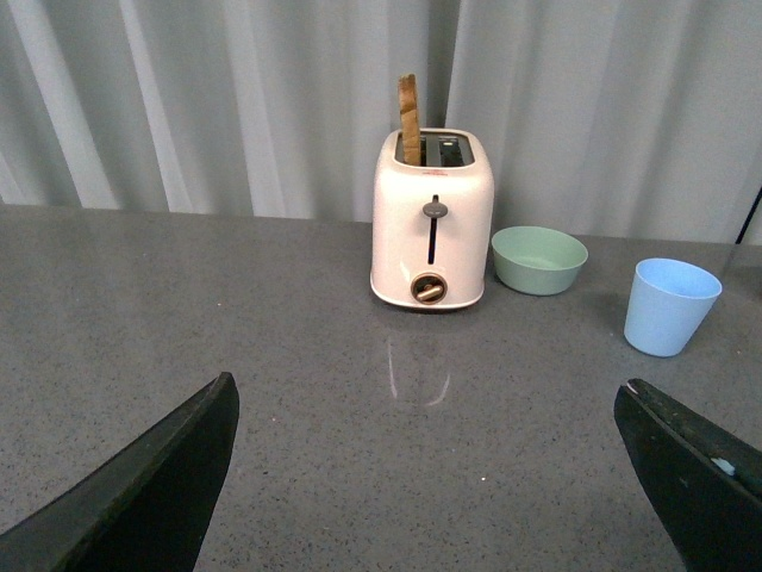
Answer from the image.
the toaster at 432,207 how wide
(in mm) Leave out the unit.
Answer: 125
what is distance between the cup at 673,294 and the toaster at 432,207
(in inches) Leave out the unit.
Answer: 9.6
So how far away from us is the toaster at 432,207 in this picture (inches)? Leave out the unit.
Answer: 18.2
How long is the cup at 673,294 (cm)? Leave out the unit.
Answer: 10.4
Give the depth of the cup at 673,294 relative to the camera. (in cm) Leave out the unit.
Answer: 45.1
